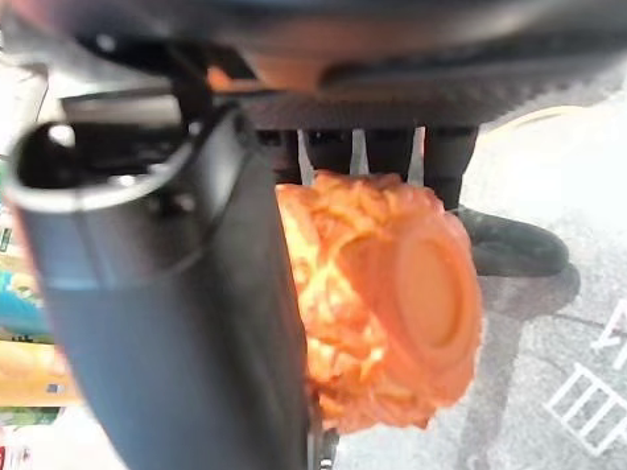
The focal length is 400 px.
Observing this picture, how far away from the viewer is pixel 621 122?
157 mm

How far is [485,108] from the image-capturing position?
73 millimetres

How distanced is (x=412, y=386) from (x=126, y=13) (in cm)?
9.1

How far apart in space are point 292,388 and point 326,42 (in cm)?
5.9

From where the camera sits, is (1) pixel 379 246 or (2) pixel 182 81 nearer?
(2) pixel 182 81

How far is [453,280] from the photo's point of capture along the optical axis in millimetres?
110

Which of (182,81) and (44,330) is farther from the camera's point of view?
(44,330)

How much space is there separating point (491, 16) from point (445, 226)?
73mm

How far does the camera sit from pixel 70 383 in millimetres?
422

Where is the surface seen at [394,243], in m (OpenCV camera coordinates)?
(0.021, 0.002, 0.103)

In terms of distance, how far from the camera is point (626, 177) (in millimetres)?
149

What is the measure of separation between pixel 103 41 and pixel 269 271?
0.123 ft

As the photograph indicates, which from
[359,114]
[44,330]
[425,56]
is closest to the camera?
[425,56]

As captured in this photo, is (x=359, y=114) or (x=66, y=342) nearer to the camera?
(x=66, y=342)

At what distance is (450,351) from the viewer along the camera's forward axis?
102mm

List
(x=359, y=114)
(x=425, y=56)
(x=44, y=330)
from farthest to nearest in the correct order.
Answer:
(x=44, y=330) > (x=359, y=114) > (x=425, y=56)

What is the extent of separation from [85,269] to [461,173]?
0.104 m

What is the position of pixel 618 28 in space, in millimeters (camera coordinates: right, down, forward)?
(38, -26, 48)

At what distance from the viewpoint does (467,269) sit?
113mm

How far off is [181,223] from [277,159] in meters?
0.087

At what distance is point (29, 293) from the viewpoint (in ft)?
1.402

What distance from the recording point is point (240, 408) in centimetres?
6.7

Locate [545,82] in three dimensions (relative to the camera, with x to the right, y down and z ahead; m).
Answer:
(0.035, -0.023, 0.058)
